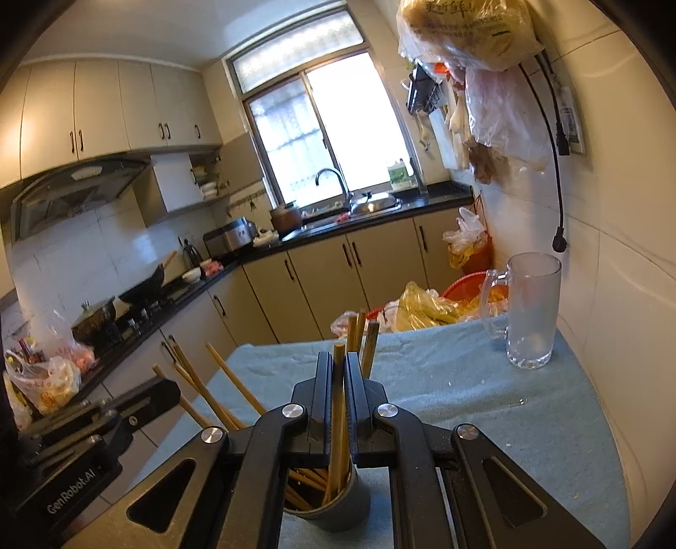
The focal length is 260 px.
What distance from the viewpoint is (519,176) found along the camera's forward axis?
529 mm

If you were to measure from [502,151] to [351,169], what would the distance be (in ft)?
5.146

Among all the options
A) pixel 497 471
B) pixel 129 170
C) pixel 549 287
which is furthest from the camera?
pixel 129 170

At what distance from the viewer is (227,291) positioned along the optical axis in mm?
1467

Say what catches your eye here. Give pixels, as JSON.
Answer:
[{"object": "frosted glass mug", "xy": [530, 313]}]

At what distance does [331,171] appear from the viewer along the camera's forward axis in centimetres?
175.0

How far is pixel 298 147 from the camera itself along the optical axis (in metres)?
1.849

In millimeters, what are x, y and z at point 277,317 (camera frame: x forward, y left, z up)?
(1758, 385, -176)

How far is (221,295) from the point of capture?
1417 millimetres

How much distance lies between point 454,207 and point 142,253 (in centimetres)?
193.6

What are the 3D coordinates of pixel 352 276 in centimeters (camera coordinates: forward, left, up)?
(147.8, -10.7, 8.7)

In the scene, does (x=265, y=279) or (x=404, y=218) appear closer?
(x=404, y=218)

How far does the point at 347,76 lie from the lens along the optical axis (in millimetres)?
1462

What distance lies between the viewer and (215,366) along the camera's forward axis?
125.9cm

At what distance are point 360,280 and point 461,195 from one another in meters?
0.736

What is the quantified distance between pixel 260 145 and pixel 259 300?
1.274 meters

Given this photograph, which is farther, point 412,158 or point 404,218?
point 412,158

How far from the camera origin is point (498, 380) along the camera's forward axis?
0.978ft
